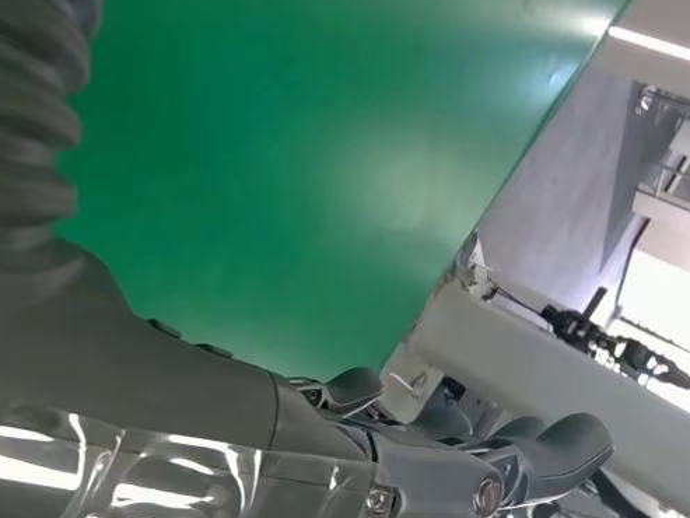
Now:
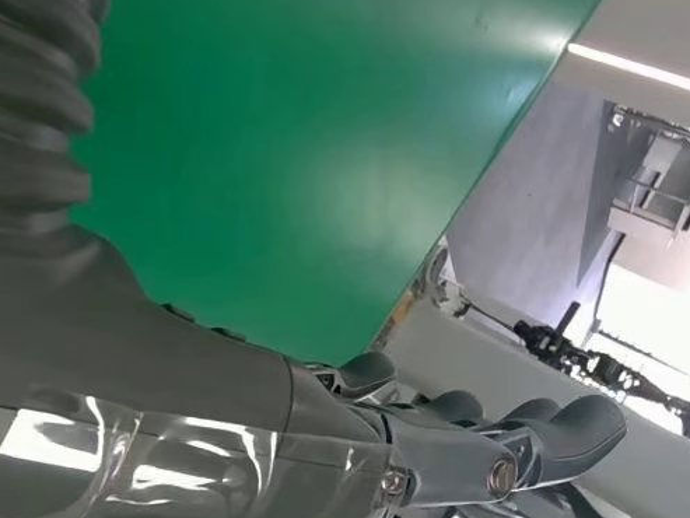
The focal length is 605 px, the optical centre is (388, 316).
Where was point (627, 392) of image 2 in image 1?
[657, 378]
